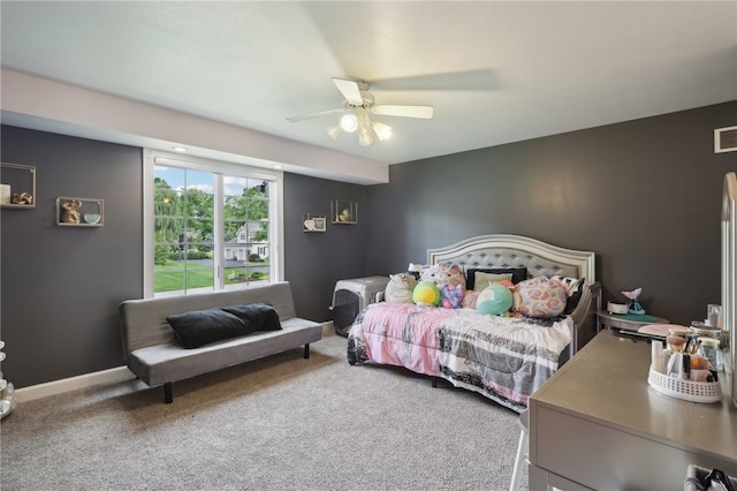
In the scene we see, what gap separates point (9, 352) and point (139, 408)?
114cm

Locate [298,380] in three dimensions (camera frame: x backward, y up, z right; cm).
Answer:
(-317, -123, -64)

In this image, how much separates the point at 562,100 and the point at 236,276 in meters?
3.75

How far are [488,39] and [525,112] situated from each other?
4.37 ft

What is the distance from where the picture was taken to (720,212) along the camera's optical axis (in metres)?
2.91

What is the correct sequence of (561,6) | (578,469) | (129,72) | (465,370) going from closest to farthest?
(578,469)
(561,6)
(129,72)
(465,370)

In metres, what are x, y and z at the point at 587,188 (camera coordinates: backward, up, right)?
(-3.55, 0.58, 2.24)

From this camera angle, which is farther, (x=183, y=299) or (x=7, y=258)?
(x=183, y=299)

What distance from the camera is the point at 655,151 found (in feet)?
10.4

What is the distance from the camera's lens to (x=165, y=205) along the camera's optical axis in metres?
3.56

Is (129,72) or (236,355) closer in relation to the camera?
(129,72)

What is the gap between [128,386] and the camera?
3066 millimetres

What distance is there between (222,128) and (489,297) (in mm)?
3029

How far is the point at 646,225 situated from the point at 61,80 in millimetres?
4900

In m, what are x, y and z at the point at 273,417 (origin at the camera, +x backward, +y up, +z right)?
(-2.53, -1.25, -0.69)

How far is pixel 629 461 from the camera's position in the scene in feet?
3.01

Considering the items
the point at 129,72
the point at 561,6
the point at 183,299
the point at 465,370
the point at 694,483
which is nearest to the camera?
the point at 694,483

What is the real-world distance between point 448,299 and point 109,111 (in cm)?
339

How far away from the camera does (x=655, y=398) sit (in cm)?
108

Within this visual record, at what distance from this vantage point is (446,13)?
171cm

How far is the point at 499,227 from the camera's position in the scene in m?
4.15

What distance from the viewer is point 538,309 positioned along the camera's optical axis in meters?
3.01
